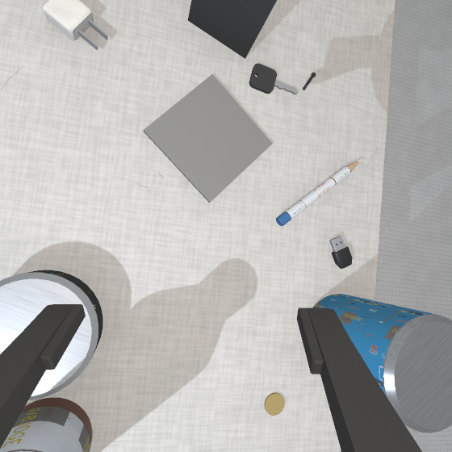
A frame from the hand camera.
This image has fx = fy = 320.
Is the key right of the gripper or left of it? Reply in plain English.
Right, no doubt.

left or right to line up w/ the pen? Reply in plain English.
I'm going with right.

Before approaching the coin, how far must I move horizontally and vertically to be lined up? No need to be exact. Reply in plain English.
0.05 m to the right and 0.21 m down to line up with the coin.

From the wrist camera view, is the plug at (341,253) on the gripper's left side? Write 1 for yes and 0 for no.
0

So is the spot at (28,89) left of the fingers, or right of them? Reply in plain English.
Left, judging by the image.

To get the tool pointing straight at the can at (403,356), which way do I go and by how much? No need to be exact. Reply in plain English.
Move the gripper 0.12 m to the right and 0.10 m down.

which way to nudge the arm for the plug at (72,18), left or right
Reply in plain English.
left

